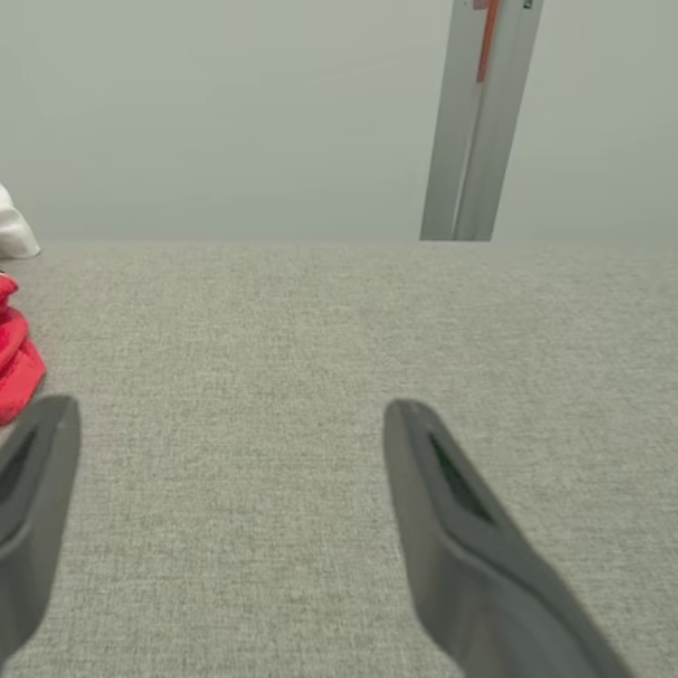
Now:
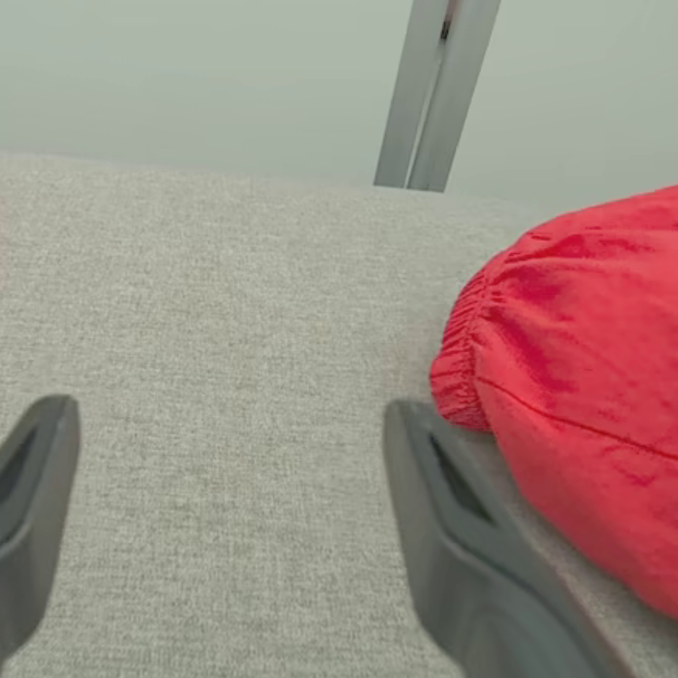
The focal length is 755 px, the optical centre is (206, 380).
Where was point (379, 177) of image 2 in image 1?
[426, 224]
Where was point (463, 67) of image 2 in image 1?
[501, 110]
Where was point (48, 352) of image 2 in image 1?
[145, 447]
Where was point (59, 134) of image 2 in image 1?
[109, 210]
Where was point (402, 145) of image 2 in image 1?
[447, 190]
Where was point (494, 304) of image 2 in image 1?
moved
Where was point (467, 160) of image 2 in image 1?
[514, 200]
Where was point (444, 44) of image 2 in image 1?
[481, 90]
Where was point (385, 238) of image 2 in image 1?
[455, 298]
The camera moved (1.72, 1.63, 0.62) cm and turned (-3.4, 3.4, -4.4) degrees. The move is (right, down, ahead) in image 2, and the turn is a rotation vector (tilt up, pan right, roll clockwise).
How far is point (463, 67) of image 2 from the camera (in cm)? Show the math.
Same point in image 1: (501, 110)
Lens distortion: small
With the camera's turn undone = (501, 110) rotated by (3.4, -3.4, 4.4) degrees = (478, 87)
Parallax in y = 87 − 67 = 20 px
Pixels from centre = 87 − 380 = -293 px
Depth = (focal length × move down − pixels from centre × move ahead) ÷ parallax = (755 × 1.63 − (-293) × 0.62) ÷ 20 = (1230.65 − (-181.66)) ÷ 20 = 1412.31 ÷ 20 = 70.6 cm
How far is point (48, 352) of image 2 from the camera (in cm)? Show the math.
Same point in image 1: (145, 447)
Lens distortion: small
With the camera's turn undone = (145, 447) rotated by (3.4, -3.4, 4.4) degrees = (97, 396)
Parallax in x = 97 − 48 = 49 px
Pixels from centre = 97 − 206 = -109 px
Depth = (focal length × move right − pixels from centre × move ahead) ÷ parallax = (755 × 1.72 − (-109) × 0.62) ÷ 49 = (1298.6 − (-67.58)) ÷ 49 = 1366.18 ÷ 49 = 27.9 cm
